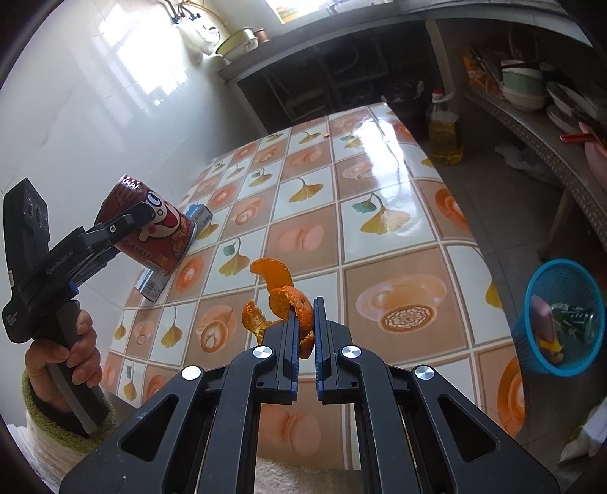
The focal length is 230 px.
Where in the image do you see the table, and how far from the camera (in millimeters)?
[379, 182], 270 millimeters

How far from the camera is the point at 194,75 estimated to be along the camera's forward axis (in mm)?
698

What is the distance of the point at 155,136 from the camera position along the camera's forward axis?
542 millimetres

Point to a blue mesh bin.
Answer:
[562,315]

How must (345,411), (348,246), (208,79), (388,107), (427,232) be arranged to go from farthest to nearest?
(208,79) → (388,107) → (348,246) → (427,232) → (345,411)

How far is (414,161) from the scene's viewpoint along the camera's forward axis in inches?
10.75

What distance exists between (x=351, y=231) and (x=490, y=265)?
1.976ft

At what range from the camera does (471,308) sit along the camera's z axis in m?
0.144

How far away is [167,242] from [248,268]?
116 millimetres

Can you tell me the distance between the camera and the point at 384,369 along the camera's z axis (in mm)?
68

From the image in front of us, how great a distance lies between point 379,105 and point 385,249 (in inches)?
15.92

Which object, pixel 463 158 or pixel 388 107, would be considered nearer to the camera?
pixel 388 107

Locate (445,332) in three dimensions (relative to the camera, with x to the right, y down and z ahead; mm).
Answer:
(97, 59, 141)

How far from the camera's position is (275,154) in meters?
0.474

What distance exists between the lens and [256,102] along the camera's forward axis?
1.101m

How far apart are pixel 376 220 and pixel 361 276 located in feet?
0.221

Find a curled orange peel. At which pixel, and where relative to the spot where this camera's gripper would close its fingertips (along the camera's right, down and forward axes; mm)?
[281,300], offset (-17, -10, -8)

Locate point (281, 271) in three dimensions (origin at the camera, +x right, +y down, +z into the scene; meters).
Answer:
(-0.016, 0.012, 0.129)

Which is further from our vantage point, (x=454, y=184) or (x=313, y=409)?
(x=454, y=184)

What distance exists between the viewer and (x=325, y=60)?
3.355 feet

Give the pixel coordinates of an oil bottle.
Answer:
(444, 129)
